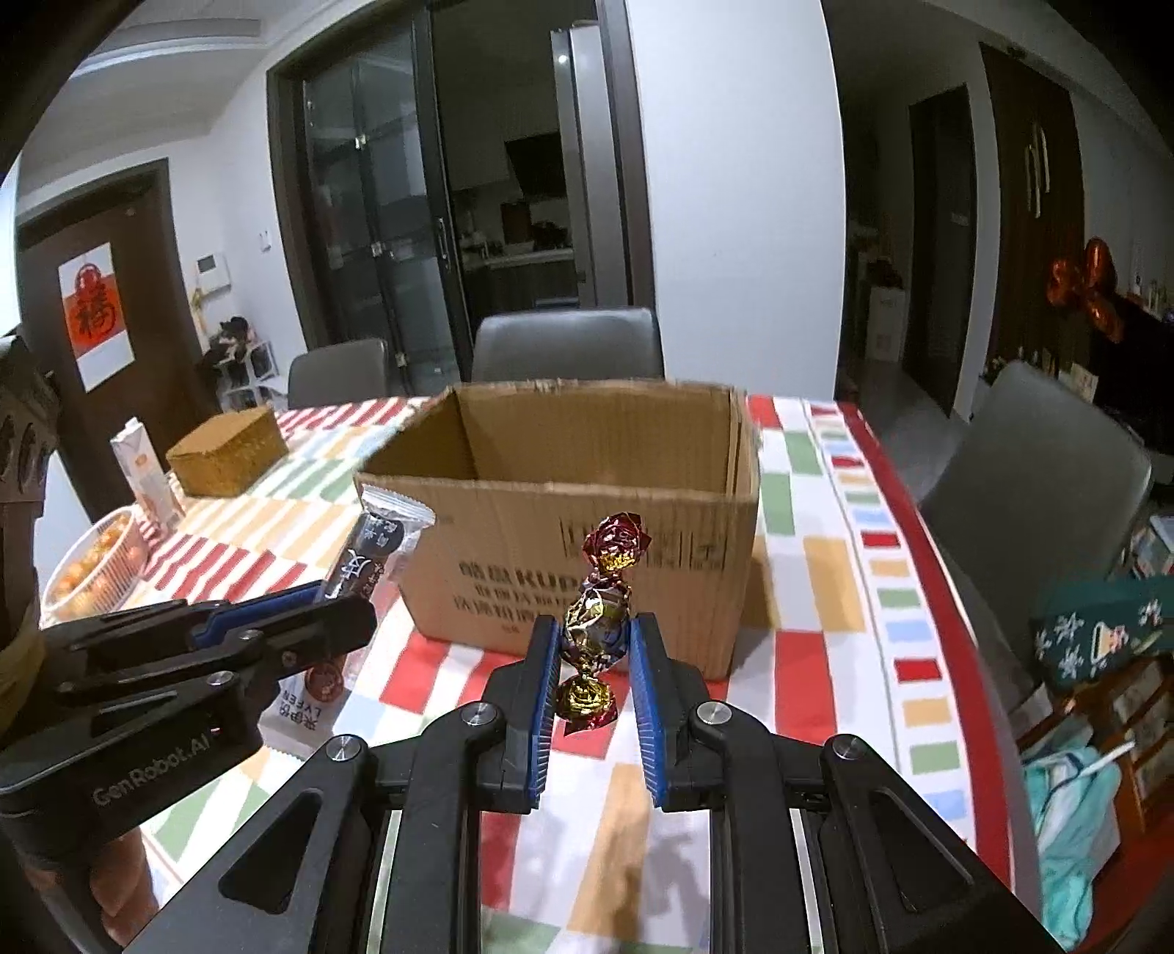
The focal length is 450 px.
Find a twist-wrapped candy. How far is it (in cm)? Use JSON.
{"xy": [596, 624], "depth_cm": 11.4}
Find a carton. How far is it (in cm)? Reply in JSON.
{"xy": [519, 468], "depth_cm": 38.6}
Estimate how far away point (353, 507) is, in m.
0.505
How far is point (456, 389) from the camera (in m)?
0.355
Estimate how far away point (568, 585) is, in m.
0.245
